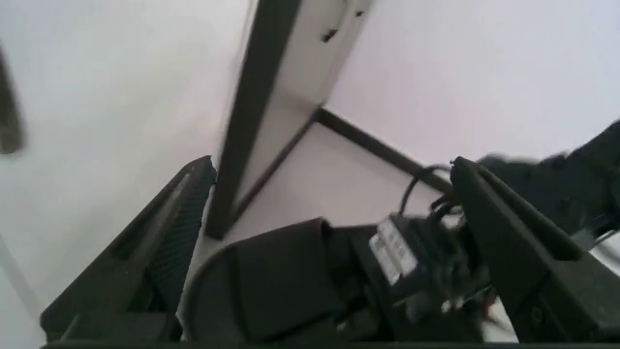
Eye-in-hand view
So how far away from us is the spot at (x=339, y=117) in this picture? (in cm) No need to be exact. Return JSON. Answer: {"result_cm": 126}
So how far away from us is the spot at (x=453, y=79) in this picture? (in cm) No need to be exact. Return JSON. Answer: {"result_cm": 107}
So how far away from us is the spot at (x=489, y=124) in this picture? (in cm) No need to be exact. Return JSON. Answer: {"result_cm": 111}
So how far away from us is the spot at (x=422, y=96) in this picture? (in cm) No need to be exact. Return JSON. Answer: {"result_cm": 113}
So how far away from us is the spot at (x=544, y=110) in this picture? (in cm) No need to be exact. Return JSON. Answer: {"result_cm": 104}
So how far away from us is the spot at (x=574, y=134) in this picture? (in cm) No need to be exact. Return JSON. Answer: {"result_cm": 105}
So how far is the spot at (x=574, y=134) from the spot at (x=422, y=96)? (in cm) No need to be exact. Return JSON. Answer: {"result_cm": 52}
